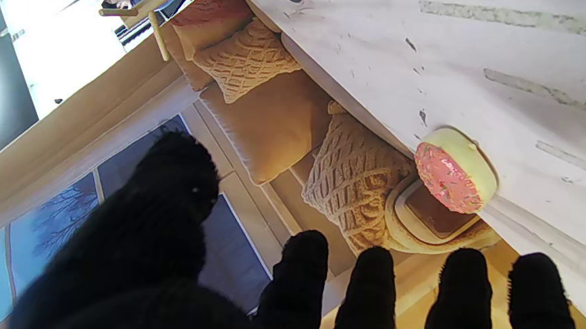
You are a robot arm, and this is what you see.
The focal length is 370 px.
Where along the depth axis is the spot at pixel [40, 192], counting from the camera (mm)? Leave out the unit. 864
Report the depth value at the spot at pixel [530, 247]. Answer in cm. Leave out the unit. 32.9
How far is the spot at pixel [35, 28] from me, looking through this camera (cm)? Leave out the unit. 395.5
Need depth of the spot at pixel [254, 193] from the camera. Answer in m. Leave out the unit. 0.639
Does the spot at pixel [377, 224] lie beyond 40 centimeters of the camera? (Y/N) Y
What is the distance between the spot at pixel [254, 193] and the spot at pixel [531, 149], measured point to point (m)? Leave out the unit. 0.472
